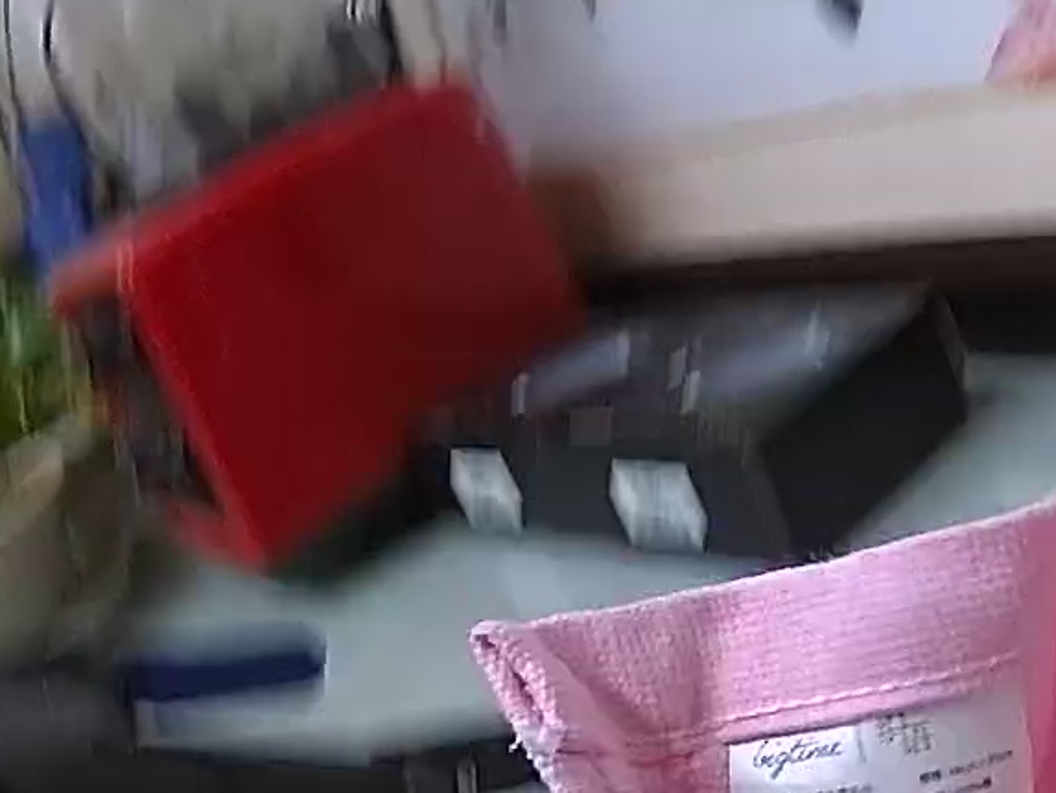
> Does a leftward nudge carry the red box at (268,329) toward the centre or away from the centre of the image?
away from the centre
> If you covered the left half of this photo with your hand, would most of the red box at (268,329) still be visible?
no
